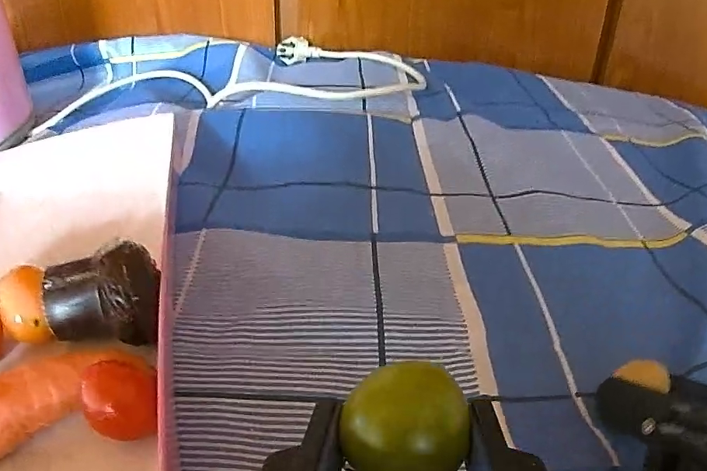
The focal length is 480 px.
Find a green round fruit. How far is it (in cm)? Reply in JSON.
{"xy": [403, 419], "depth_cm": 10.2}
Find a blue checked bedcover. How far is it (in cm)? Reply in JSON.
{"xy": [528, 233], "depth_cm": 27.3}
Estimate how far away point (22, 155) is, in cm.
25.6
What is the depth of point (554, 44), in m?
0.503
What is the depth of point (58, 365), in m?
0.144
